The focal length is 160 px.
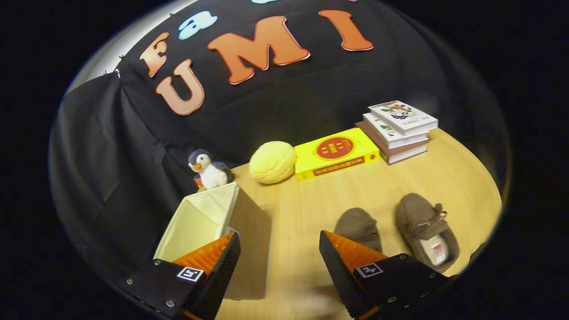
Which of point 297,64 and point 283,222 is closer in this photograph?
point 283,222

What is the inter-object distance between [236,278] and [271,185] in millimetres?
371

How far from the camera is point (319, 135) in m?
0.713

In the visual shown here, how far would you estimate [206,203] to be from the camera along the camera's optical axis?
35.3cm

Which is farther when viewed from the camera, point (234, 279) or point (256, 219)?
point (256, 219)

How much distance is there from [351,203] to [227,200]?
11.59 inches

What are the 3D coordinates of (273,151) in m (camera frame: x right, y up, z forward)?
(-0.033, 0.031, 0.484)

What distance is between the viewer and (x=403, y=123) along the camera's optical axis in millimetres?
361

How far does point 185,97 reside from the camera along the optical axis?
2.069 ft

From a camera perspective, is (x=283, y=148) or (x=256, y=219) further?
(x=283, y=148)

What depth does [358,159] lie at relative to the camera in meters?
0.423

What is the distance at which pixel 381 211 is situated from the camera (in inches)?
11.17

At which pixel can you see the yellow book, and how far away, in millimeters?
[336,153], 470 millimeters

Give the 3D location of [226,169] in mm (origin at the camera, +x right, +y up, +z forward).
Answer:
(-236, -41, 618)

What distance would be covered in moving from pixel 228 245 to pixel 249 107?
26.12 inches

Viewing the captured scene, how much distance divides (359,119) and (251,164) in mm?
521

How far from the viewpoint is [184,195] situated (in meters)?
0.901

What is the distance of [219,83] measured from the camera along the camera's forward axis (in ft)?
1.920
